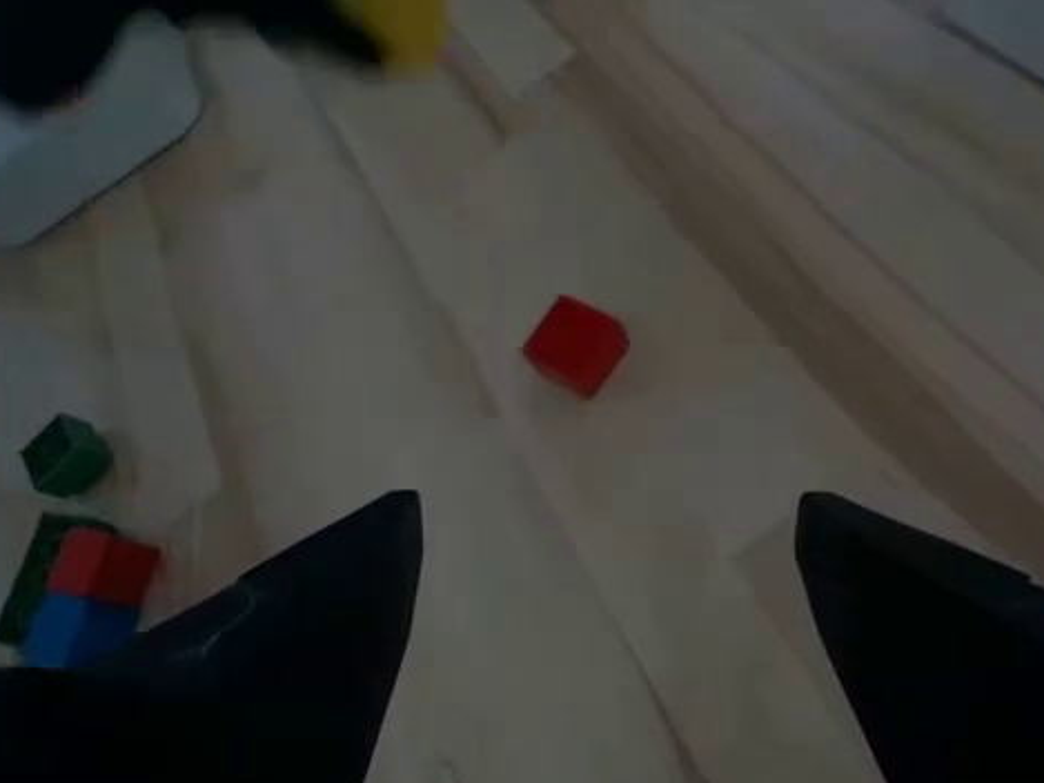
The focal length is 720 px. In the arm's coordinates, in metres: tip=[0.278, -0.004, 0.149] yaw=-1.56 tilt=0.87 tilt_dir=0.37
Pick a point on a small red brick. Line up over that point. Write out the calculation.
Small red brick: pixel (577, 343)
Going straight down, the gripper lands at: (760, 636)
Offset right in the image ~ -0.058 m
Offset up in the image ~ 0.114 m
Image right, in the arm's axes = (cos(yaw), sin(yaw)) = (cos(-1.56), sin(-1.56)) = (0.011, -1.000)
Image up, in the arm's axes = (-sin(yaw), cos(yaw)) = (1.000, 0.011)
Move = offset right * image right + offset up * image up = -0.058 * (0.011, -1.000) + 0.114 * (1.000, 0.011) = (0.113, 0.059) m
New position = tip + move = (0.278, -0.004) + (0.113, 0.059) = (0.391, 0.055) m
Length of the move = sqrt(0.113**2 + 0.059**2) = 0.127 m
Lined up before the move (within 0.02 m)? 0.127 >= 0.02, so no
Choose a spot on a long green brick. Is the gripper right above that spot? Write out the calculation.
Long green brick: pixel (30, 588)
Going straight down, the gripper lands at: (760, 636)
Offset right in the image ~ -0.332 m
Offset up in the image ~ 0.030 m
Image right, in the arm's axes = (cos(yaw), sin(yaw)) = (cos(-1.56), sin(-1.56)) = (0.011, -1.000)
Image up, in the arm's axes = (-sin(yaw), cos(yaw)) = (1.000, 0.011)
Move = offset right * image right + offset up * image up = -0.332 * (0.011, -1.000) + 0.030 * (1.000, 0.011) = (0.026, 0.332) m
New position = tip + move = (0.278, -0.004) + (0.026, 0.332) = (0.304, 0.328) m
Length of the move = sqrt(0.026**2 + 0.332**2) = 0.333 m
Lined up (within 0.02 m)? 0.333 >= 0.02, so no
